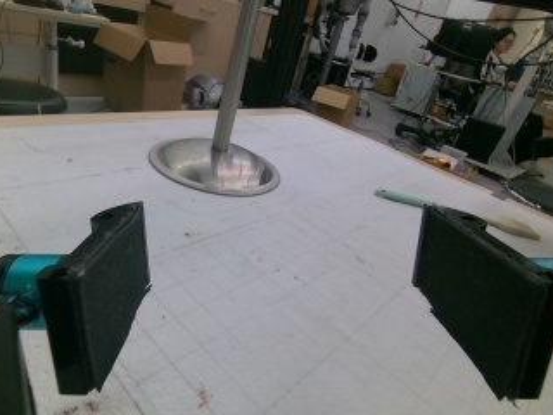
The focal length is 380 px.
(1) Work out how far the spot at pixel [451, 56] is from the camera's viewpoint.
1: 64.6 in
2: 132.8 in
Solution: 2
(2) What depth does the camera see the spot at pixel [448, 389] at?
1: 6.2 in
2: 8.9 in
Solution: 2
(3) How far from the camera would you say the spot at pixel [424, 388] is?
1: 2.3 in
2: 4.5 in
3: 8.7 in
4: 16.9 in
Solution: 3
